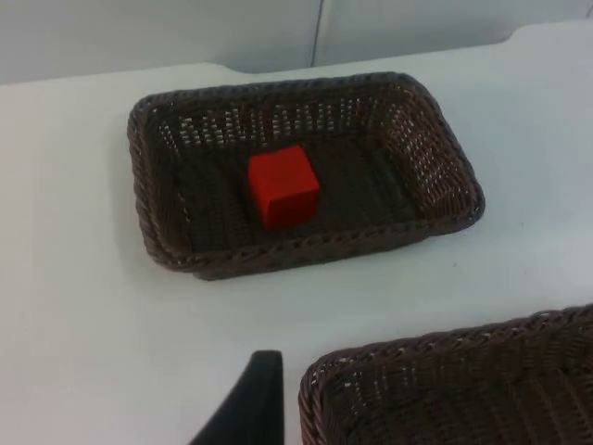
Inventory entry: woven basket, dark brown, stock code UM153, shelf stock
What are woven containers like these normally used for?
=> They are normally used for holding or storing small items.
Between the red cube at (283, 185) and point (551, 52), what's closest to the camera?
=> the red cube at (283, 185)
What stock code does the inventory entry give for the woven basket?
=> The stock code for the woven basket is UM153.
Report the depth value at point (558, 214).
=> 0.588 m
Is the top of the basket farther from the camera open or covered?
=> Open
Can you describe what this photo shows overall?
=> Two dark brown woven baskets sit on a white surface. The one farther back holds a red cube, while the nearer one is only partly in view at the lower right. A dark, blurry shape, probably part of the gripper, sticks up from the bottom edge.
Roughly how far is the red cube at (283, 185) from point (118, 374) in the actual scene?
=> 0.201 m
